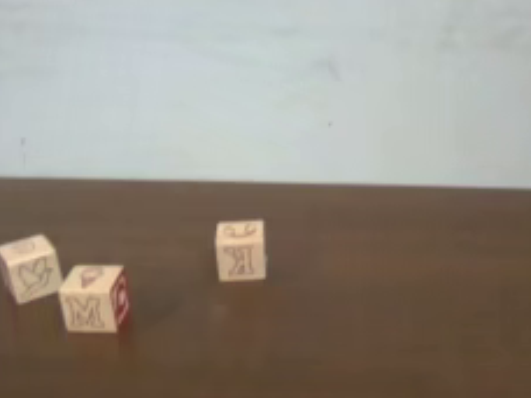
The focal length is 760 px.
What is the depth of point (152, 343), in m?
0.435
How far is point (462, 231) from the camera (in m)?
0.549
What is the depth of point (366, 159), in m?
0.620
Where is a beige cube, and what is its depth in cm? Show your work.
Location: (91, 292)
Edge pixels: (61, 299), (129, 299)
Apparent span = 129 - 61 = 68 px
Physical span: about 3.8 cm
Distance from the camera = focal length * physical span / apparent span = 760 * 3.8 / 68 = 42.5 cm
